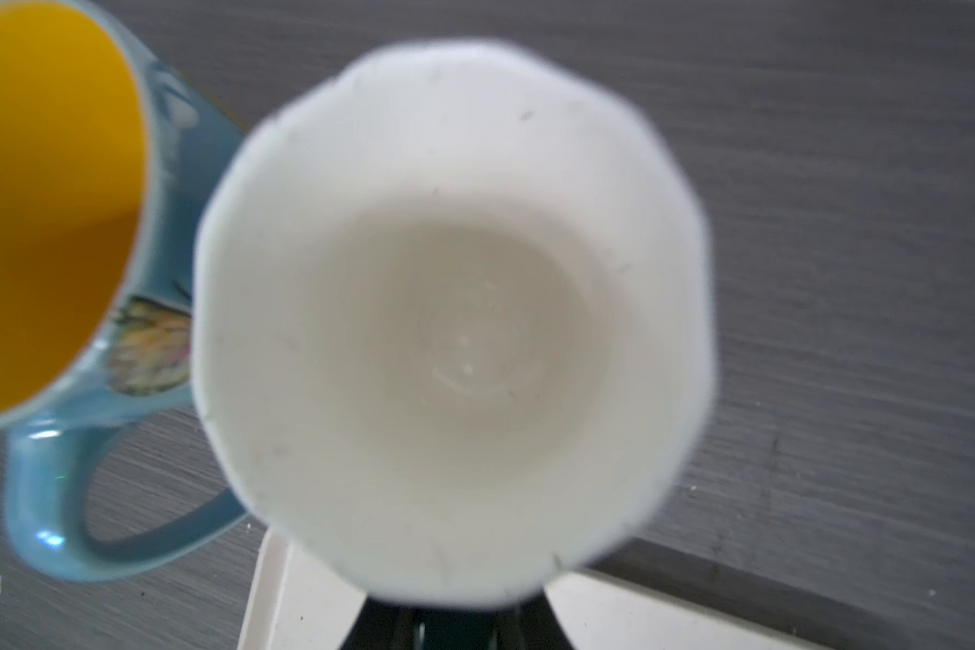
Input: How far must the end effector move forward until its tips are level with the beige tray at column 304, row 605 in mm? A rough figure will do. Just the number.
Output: 38
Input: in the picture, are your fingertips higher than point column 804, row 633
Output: yes
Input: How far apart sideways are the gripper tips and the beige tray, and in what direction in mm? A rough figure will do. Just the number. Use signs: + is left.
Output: 75
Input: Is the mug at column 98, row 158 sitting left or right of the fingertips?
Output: left
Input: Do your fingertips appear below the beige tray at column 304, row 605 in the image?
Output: no
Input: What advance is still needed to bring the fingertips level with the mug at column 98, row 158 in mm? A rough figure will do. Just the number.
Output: 56
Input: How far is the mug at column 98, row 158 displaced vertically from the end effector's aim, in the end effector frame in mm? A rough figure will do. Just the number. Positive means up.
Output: 81
